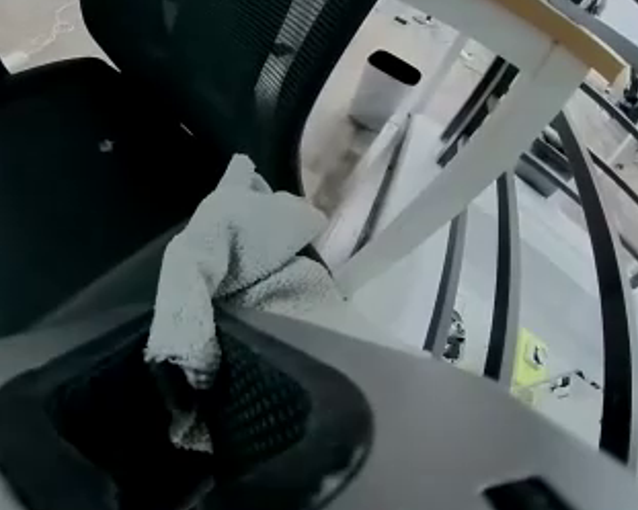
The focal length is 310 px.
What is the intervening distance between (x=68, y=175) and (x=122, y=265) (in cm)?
14.0

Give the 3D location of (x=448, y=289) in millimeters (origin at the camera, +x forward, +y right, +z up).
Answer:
(714, 274, -80)

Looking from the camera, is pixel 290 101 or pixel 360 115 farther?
pixel 360 115

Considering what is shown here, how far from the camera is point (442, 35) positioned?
251.6cm

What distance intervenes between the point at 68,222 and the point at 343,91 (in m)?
1.427

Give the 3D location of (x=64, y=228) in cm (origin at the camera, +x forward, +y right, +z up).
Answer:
(25.5, -26.1, 1.1)

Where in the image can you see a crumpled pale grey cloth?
[230,250]

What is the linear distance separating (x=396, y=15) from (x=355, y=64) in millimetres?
1453

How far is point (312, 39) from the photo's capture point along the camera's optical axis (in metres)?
0.204

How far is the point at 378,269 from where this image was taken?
2.183 ft

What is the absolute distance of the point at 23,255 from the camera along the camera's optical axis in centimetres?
22.3

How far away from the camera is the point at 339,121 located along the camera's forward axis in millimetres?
1273

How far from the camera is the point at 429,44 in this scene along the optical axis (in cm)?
226.3

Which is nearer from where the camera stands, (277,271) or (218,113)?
(277,271)

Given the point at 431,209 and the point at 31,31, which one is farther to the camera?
the point at 31,31

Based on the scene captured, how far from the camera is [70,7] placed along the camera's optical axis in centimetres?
96.8

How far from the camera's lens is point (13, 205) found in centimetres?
22.9

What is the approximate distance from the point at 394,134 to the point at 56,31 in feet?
5.784
